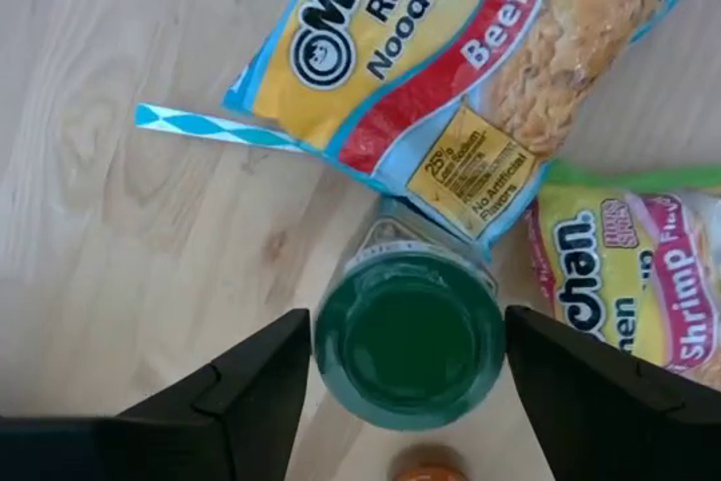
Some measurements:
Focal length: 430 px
<question>Applying a synthetic depth-of-field filter focused right near the lens, which would lose less detail, the green-lidded spice jar or the beef packet near column 469, row 80?
(A) the green-lidded spice jar (B) the beef packet</question>
<answer>A</answer>
<question>If the gripper was sweeping rightward in the camera view to line up with the shrimp packet near column 662, row 301 and stopped now, which describes its error, overshot or stopped short?
(A) overshot (B) stopped short</question>
<answer>B</answer>
<question>For the shrimp packet near column 662, row 301 to have a smaller x coordinate than the green-lidded spice jar, which way must the x-axis increase across the image: right or left?
(A) right (B) left</question>
<answer>B</answer>
<question>With y measured upward from the image's bottom edge, is the y of the beef packet near column 469, row 80 greater than the y of the shrimp packet near column 662, row 301?
(A) yes (B) no</question>
<answer>A</answer>
<question>If the beef packet near column 469, row 80 were perfectly sharp in this shot, would any blur on the green-lidded spice jar come from it being behind the focus or in front of the focus?
(A) in front of the focus (B) behind the focus</question>
<answer>A</answer>
